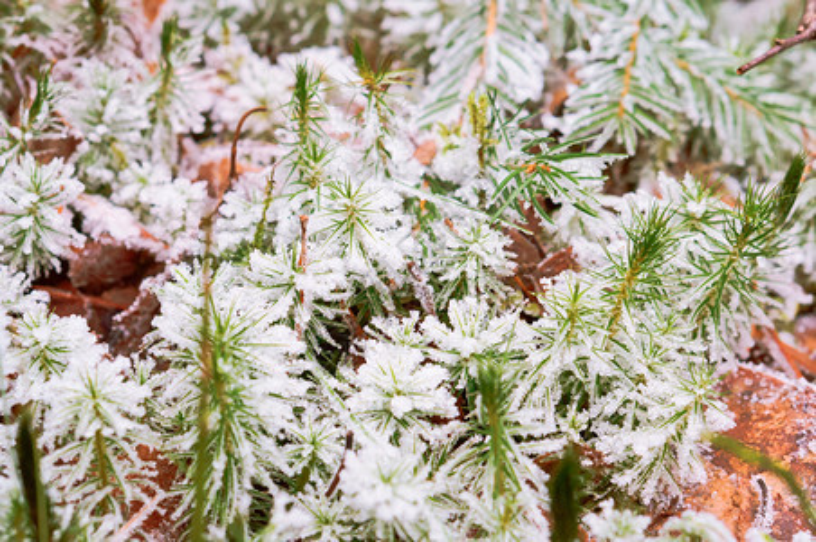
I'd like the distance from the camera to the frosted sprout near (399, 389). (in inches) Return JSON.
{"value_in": 6.9}

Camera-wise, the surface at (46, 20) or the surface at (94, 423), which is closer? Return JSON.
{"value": "surface at (94, 423)"}

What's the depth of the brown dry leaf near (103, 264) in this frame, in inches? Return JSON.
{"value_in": 8.9}

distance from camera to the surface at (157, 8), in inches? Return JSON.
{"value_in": 10.9}

